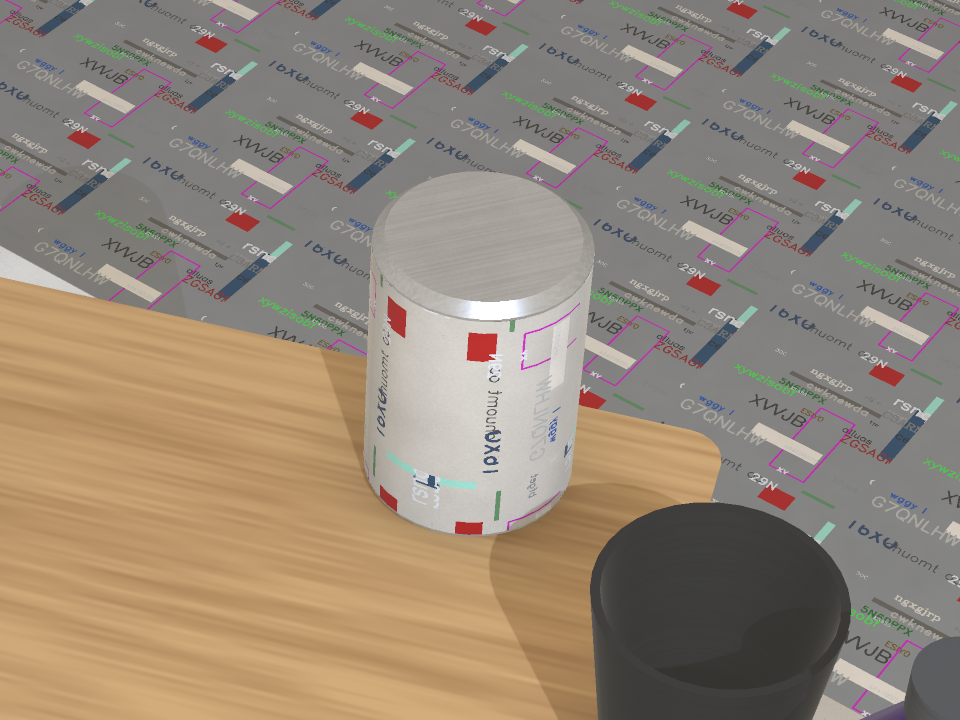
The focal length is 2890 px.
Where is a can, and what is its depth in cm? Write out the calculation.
Pixel: (475, 351)
Edge pixels: (456, 534), (489, 172)
Apparent span = sqrt((489 - 456)^2 + (534 - 172)^2) = 364 px
Physical span: about 12.6 cm
Depth = focal length * physical span / apparent span = 2890 * 12.6 / 364 = 100.0 cm
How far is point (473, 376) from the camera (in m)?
0.949
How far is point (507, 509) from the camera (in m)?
0.995
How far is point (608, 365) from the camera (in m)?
2.412
